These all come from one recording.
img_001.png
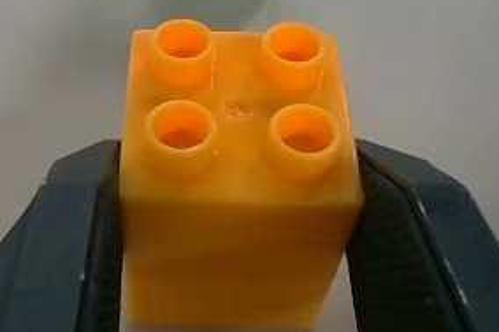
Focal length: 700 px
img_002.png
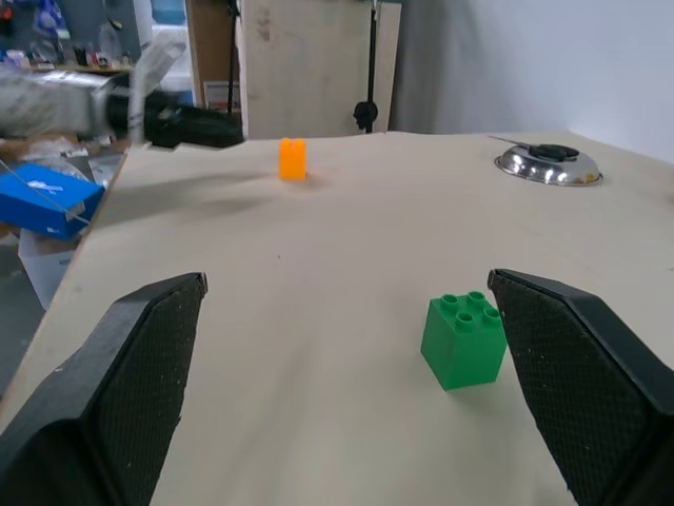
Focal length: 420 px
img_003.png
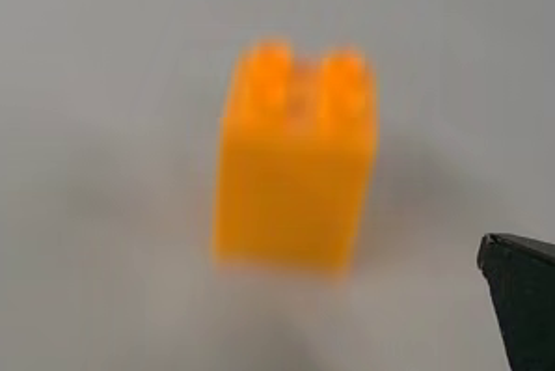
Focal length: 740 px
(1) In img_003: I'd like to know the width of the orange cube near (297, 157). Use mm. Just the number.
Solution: 34
